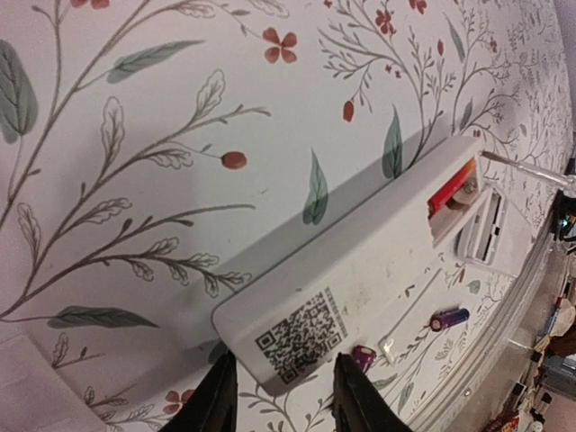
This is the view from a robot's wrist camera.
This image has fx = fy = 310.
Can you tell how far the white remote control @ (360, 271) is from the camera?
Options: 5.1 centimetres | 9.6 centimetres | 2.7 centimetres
9.6 centimetres
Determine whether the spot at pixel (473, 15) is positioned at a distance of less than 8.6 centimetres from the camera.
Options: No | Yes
No
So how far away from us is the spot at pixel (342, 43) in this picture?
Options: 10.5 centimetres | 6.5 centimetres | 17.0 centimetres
10.5 centimetres
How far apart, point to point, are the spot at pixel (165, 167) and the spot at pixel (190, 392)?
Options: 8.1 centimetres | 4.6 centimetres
8.1 centimetres
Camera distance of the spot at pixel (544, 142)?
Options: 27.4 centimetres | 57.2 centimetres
27.4 centimetres
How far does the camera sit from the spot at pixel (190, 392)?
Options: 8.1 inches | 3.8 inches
3.8 inches
